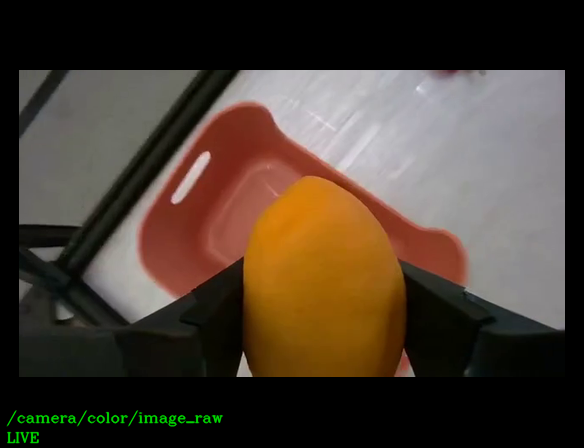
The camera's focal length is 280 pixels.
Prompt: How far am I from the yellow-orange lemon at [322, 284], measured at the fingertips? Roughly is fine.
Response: 0.04 m

